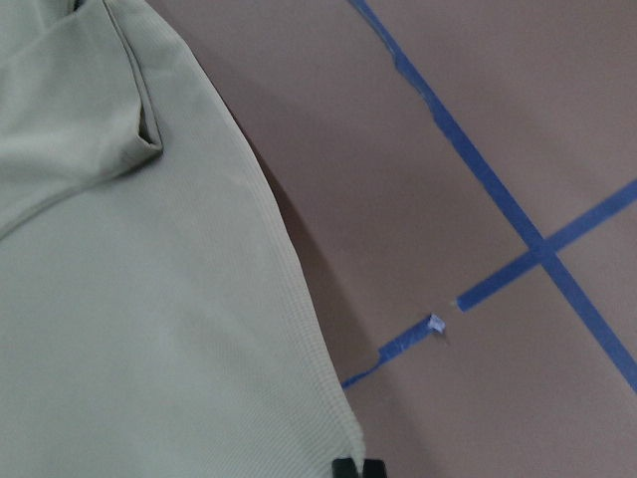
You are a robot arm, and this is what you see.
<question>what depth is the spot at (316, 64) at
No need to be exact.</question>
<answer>299 millimetres</answer>
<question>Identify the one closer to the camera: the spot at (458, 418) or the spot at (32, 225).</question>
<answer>the spot at (458, 418)</answer>
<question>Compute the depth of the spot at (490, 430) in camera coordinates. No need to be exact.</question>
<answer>284 millimetres</answer>
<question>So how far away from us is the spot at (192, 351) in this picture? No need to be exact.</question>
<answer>285 millimetres</answer>
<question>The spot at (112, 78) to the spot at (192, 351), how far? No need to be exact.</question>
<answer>200 millimetres</answer>
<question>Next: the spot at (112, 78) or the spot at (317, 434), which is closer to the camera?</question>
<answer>the spot at (317, 434)</answer>
